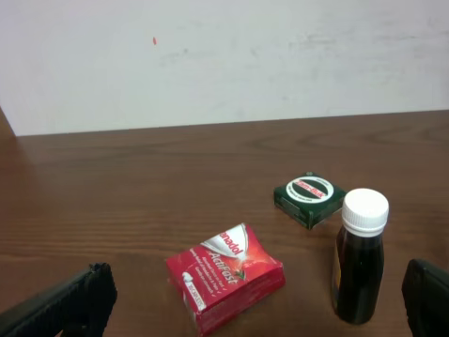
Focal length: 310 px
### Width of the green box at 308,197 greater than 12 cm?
nope

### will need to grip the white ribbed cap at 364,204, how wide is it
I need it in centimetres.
approximately 2.9 cm

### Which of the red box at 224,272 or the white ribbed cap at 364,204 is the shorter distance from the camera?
the white ribbed cap

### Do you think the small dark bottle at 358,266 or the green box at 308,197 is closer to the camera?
the small dark bottle

